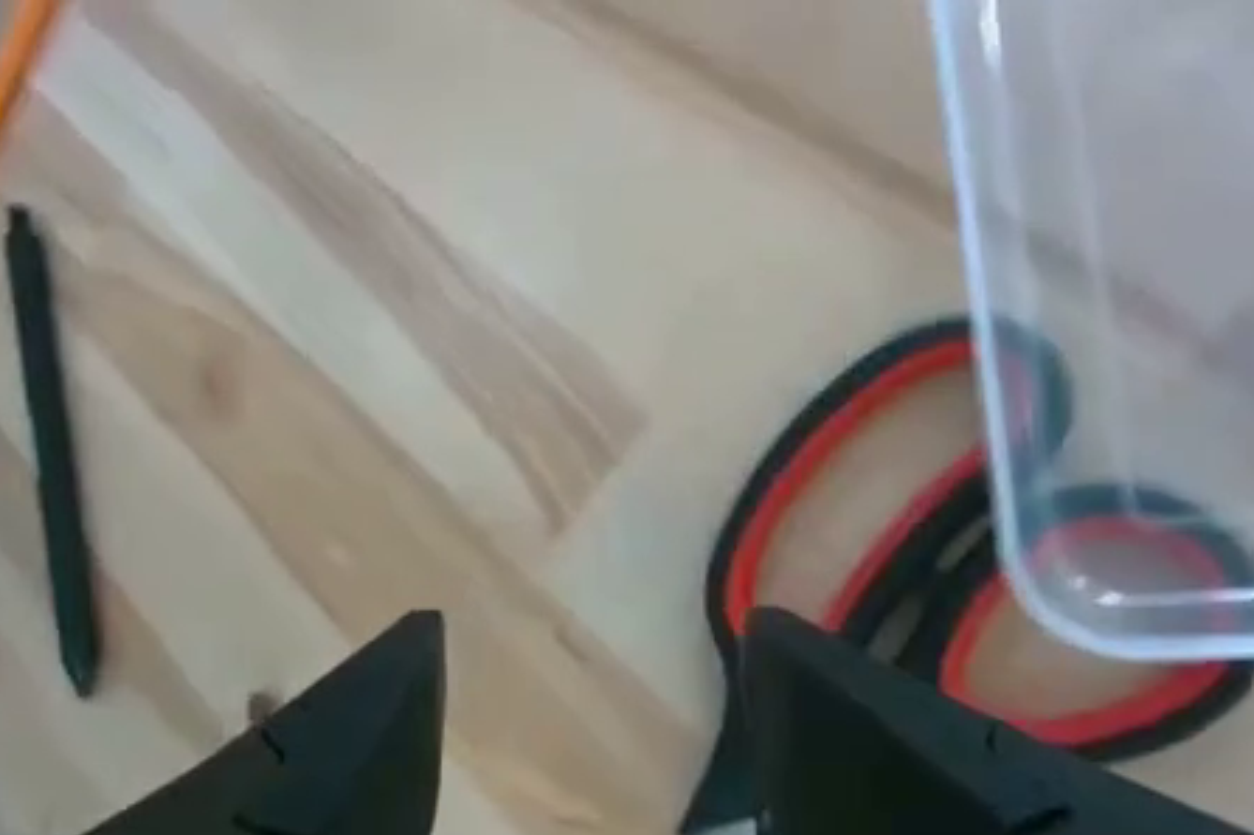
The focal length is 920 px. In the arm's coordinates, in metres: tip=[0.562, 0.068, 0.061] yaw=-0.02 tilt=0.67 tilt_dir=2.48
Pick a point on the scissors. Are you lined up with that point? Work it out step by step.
Scissors: at (929, 572)
Going straight down, the gripper lands at: (785, 615)
Error right in the picture ≈ 0.025 m
Error up in the picture ≈ 0.008 m
Picture right, in the arm's axes = (cos(yaw), sin(yaw)) = (cos(-0.02), sin(-0.02)) = (1.000, -0.020)
Picture up, in the arm's axes = (-sin(yaw), cos(yaw)) = (0.020, 1.000)
Move = error right * picture right + error up * picture up = 0.025 * (1.000, -0.020) + 0.008 * (0.020, 1.000) = (0.025, 0.007) m
Target = tip + move = (0.562, 0.068) + (0.025, 0.007) = (0.587, 0.075) m
Distance to move = sqrt(0.025^2 + 0.007^2) = 0.026 m
Lined up (within 0.02 m)? 0.026 >= 0.02, so no
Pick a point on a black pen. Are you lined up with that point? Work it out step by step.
Black pen: at (29, 262)
Going straight down, the gripper lands at: (785, 615)
Error right in the picture ≈ -0.220 m
Error up in the picture ≈ 0.094 m
Picture right, in the arm's axes = (cos(yaw), sin(yaw)) = (cos(-0.02), sin(-0.02)) = (1.000, -0.020)
Picture up, in the arm's axes = (-sin(yaw), cos(yaw)) = (0.020, 1.000)
Move = error right * picture right + error up * picture up = -0.220 * (1.000, -0.020) + 0.094 * (0.020, 1.000) = (-0.218, 0.098) m
Target = tip + move = (0.562, 0.068) + (-0.218, 0.098) = (0.344, 0.166) m
Distance to move = sqrt((-0.218)^2 + 0.098^2) = 0.239 m
Lined up (within 0.02 m)? 0.239 >= 0.02, so no
